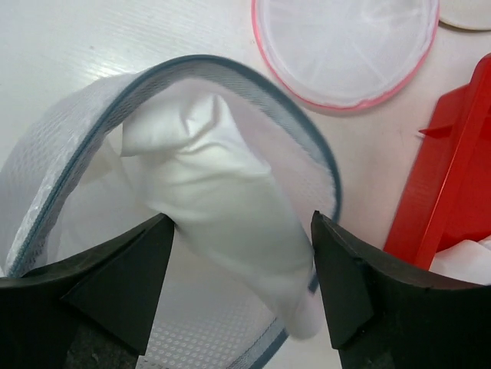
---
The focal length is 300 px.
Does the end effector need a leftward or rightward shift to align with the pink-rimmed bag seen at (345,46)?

right

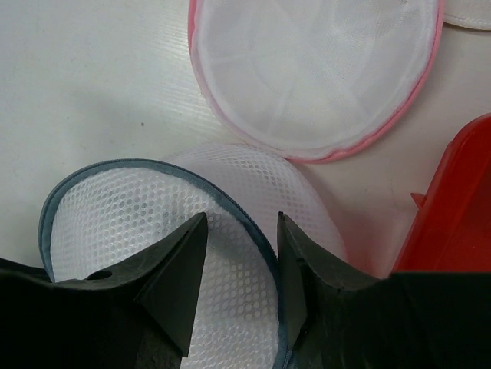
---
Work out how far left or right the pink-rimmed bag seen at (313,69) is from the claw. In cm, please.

right by 5 centimetres

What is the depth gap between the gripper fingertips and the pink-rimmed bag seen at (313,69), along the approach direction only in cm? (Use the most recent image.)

11 centimetres

